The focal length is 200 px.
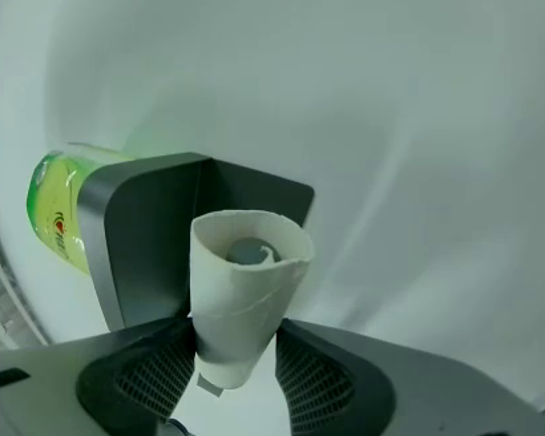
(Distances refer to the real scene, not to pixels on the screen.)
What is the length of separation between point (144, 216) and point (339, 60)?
142 millimetres

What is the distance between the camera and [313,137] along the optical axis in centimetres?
12.3

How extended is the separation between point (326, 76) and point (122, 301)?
0.569 feet

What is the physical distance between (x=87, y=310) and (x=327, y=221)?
0.527 meters

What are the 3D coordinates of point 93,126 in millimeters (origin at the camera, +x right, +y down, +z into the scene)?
(-175, -95, 142)

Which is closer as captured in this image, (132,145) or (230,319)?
(230,319)

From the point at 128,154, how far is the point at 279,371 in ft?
0.660

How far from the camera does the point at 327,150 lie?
125 mm

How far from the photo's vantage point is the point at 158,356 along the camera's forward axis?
58 mm

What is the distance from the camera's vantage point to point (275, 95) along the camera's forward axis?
116mm

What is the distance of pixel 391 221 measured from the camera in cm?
13.3

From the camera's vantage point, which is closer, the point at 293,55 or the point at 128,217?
the point at 128,217

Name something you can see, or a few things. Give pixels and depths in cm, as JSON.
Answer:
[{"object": "pale cardboard tube", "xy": [243, 277], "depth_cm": 5.9}]

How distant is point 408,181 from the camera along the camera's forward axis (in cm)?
12.2

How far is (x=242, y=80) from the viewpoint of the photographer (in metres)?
0.115

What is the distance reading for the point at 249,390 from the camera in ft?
0.849

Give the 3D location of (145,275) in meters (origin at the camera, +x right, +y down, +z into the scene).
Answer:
(-0.073, 0.034, 0.099)
